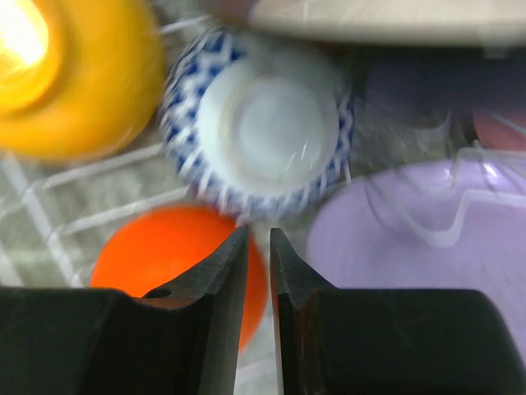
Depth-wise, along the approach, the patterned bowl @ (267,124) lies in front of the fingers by 3.8 cm.
